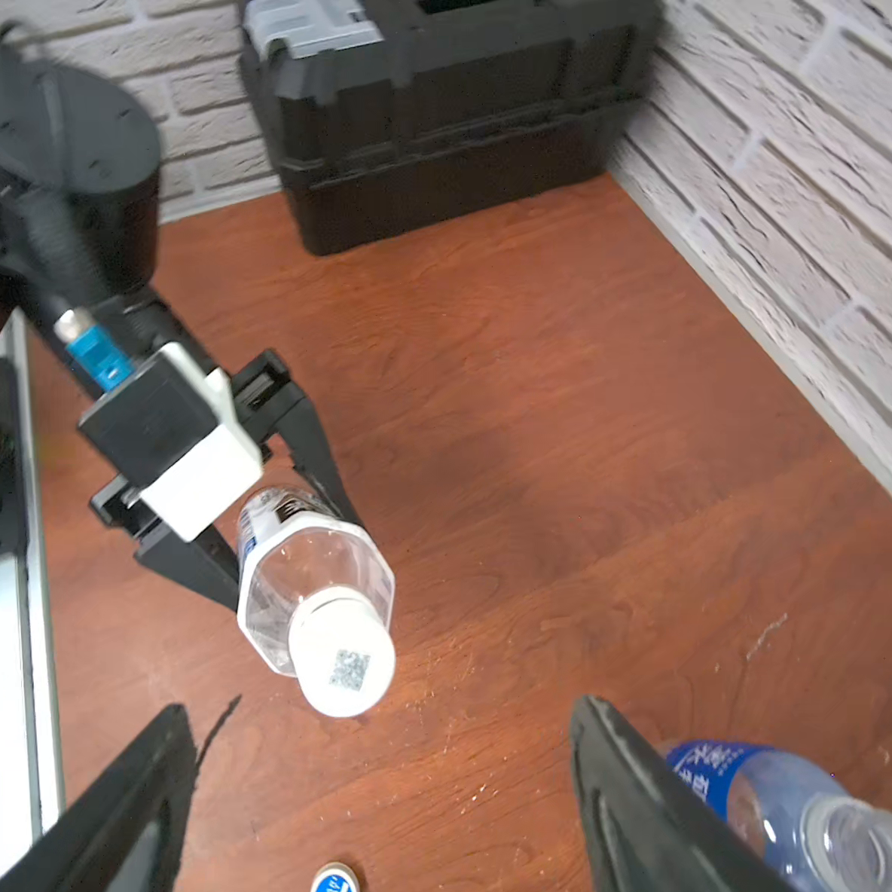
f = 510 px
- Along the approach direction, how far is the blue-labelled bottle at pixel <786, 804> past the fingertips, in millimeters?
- 60 millimeters.
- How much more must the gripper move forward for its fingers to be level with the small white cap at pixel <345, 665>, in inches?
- 1.7 inches.
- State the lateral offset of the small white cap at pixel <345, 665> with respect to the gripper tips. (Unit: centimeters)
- Left 1.3 centimeters.
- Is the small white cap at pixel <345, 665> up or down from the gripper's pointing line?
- Down.
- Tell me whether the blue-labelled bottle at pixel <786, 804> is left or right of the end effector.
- Right.
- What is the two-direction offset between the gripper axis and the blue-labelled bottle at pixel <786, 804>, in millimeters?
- Right 159 millimeters and down 123 millimeters.
